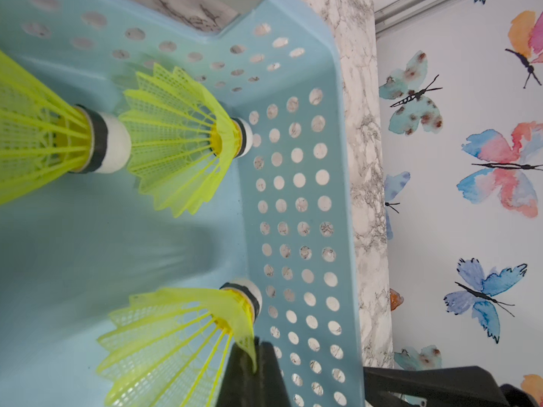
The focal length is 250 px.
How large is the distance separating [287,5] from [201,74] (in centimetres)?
5.4

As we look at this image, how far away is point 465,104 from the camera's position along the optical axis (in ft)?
1.659

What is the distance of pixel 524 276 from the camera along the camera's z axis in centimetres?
47.3

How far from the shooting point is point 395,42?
0.564m

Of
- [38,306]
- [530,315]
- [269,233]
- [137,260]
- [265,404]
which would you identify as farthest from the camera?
[530,315]

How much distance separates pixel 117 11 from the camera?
86mm

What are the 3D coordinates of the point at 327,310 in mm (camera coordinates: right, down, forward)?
(35, 64, 166)

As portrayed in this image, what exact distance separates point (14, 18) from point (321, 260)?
0.567ft

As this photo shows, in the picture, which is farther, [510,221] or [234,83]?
[510,221]

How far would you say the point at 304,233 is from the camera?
0.563 ft

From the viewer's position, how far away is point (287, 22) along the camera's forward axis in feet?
0.375

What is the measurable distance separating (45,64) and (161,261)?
0.337 ft

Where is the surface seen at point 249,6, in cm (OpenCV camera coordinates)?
(-0.9, -7.1, 9.9)

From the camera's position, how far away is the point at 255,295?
13.8 cm

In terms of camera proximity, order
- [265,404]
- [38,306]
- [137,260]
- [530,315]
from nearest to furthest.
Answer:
[265,404] → [38,306] → [137,260] → [530,315]

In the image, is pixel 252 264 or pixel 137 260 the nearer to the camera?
pixel 137 260

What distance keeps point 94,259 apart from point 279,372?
3.91 inches

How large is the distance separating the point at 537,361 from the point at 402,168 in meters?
0.375

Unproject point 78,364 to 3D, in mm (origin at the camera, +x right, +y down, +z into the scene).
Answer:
(-89, 70, 108)

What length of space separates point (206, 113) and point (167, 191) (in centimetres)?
5.0

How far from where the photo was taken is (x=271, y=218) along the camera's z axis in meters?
0.184

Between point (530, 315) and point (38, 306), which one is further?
point (530, 315)

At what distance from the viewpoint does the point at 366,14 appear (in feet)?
1.578
